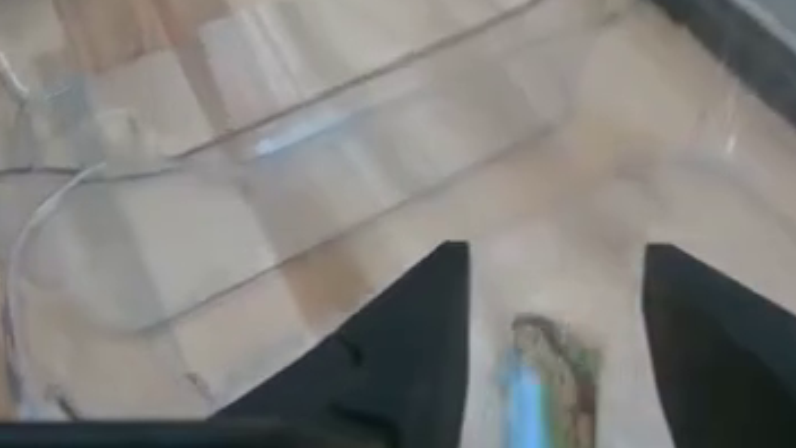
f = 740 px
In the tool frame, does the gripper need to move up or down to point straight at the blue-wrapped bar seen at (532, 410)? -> down
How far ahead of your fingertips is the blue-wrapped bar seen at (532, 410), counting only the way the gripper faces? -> 9.1 cm
